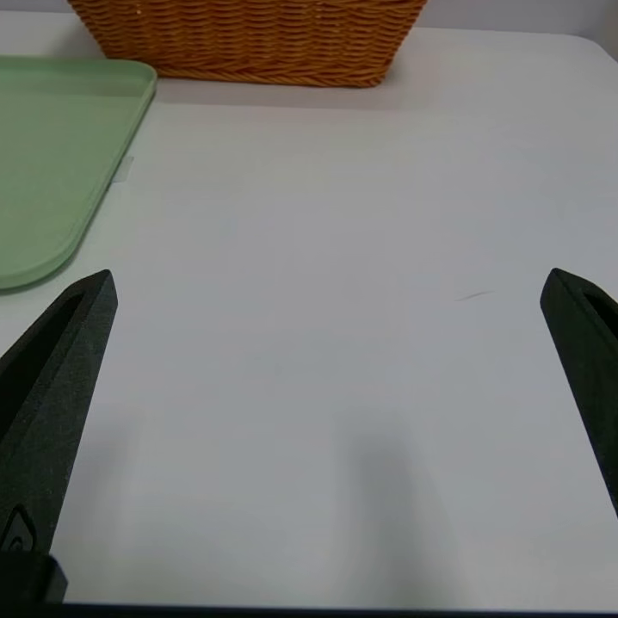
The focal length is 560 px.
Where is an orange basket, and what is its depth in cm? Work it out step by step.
Position in the image: (322, 42)
Edge pixels: (98, 42), (401, 42)
Size in the image = 401 - 98 = 303 px
Physical size: about 23.3 cm
Depth = focal length * physical size / size in the image = 560 * 23.3 / 303 = 43.1 cm
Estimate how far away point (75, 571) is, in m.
0.175
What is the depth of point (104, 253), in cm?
28.8
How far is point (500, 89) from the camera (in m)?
0.454
